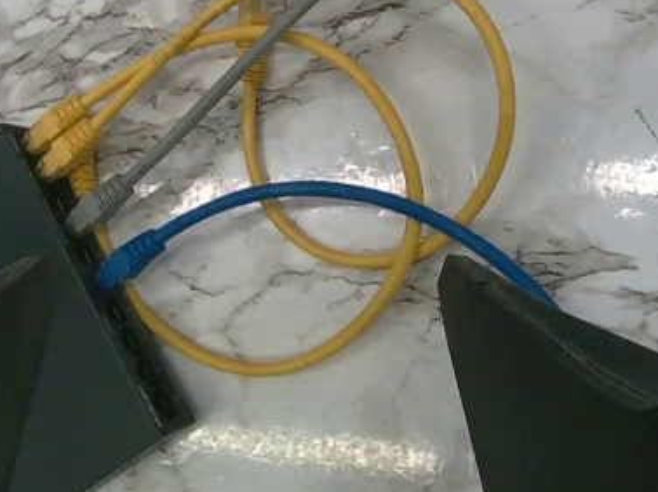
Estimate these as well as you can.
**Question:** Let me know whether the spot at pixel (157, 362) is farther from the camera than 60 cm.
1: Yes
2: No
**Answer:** 2

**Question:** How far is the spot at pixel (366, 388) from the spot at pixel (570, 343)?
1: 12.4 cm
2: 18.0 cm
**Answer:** 2

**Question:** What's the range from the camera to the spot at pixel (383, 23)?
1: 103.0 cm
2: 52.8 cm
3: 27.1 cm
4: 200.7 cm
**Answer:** 3

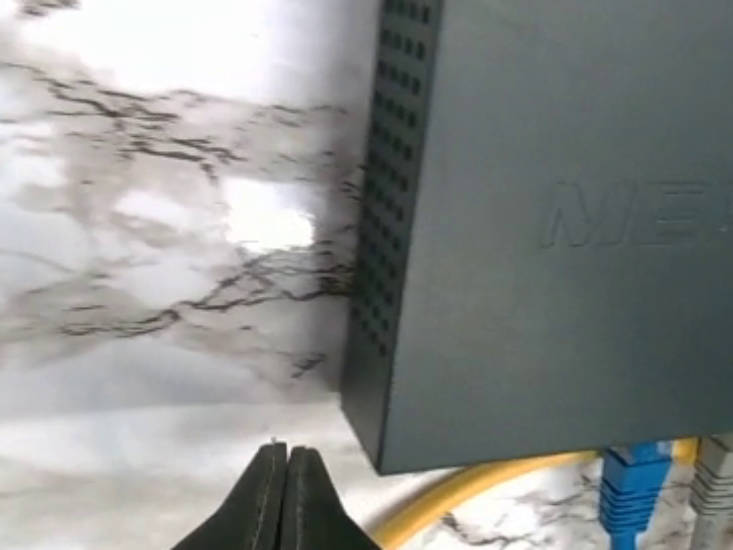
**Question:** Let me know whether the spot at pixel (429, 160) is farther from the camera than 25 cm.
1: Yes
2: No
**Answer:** 2

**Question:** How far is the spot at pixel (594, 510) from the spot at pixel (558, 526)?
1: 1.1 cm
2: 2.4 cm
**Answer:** 1

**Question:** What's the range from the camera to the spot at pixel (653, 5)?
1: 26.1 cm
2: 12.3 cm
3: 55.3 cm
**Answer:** 2

